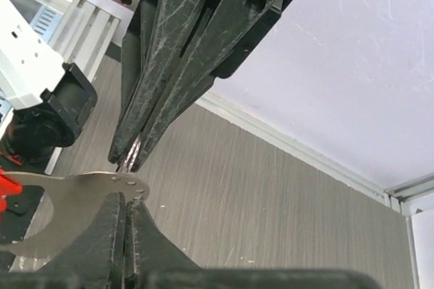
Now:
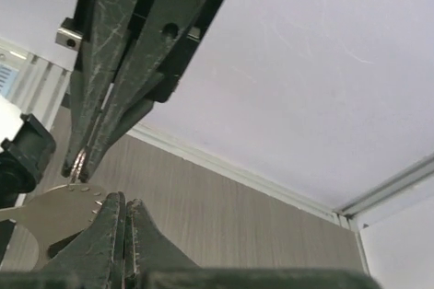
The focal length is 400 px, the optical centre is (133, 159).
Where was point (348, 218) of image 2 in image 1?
[400, 201]
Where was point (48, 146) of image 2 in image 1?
[89, 99]
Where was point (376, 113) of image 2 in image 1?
out of view
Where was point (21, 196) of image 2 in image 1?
[57, 149]
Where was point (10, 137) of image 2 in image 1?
[51, 88]
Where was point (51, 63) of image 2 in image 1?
[97, 8]
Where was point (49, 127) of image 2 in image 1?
[91, 78]
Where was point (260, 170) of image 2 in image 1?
[310, 141]
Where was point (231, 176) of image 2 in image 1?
[279, 145]
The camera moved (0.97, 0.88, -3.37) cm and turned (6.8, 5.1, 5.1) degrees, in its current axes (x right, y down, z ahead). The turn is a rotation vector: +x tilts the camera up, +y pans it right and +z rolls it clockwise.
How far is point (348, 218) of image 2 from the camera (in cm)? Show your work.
In image 1: (400, 201)
Lens distortion: small
With the camera's turn undone = (400, 201) rotated by (-6.8, -5.1, -5.1) degrees = (360, 225)
Parallax in x = 360 - 348 = 12 px
Pixels from centre = 360 - 133 = 227 px
Depth = (focal length * move right - pixels from centre * move ahead) / parallax = (400 * 0.97 - 227 * (-3.37)) / 12 = (388 - (-764.99)) / 12 = 1152.99 / 12 = 96.1 cm
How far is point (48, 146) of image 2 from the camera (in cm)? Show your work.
In image 1: (89, 99)
Lens distortion: small
With the camera's turn undone = (89, 99) rotated by (-6.8, -5.1, -5.1) degrees = (50, 152)
Parallax in y = 152 - 146 = 6 px, too small to triangulate
Depth: about 49.1 cm
